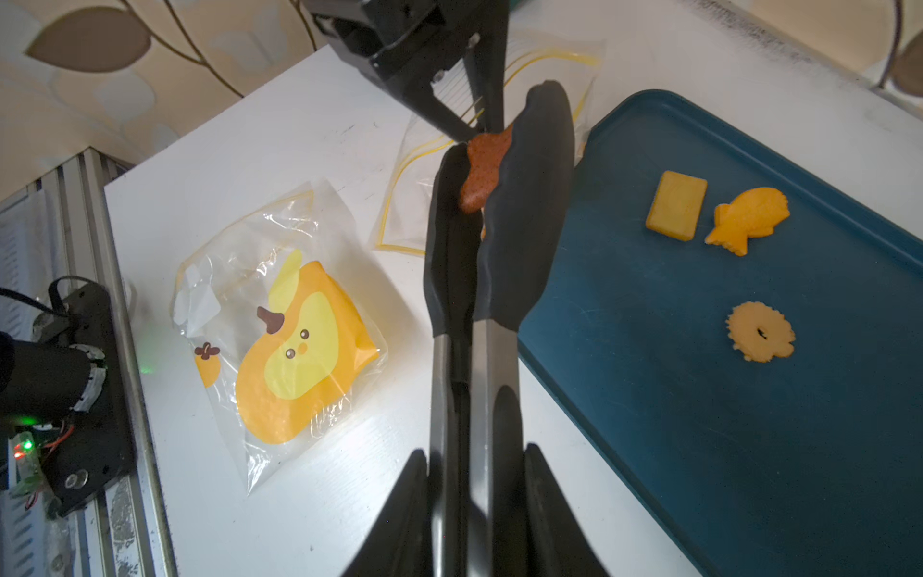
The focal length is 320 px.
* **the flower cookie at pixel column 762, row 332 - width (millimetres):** 43
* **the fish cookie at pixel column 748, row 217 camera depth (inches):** 9.8
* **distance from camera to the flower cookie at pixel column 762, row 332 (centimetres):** 23.5
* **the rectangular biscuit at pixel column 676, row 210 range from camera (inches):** 10.5
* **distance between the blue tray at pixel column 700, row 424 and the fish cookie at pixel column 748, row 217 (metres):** 0.153
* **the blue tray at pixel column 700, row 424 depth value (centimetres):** 22.4
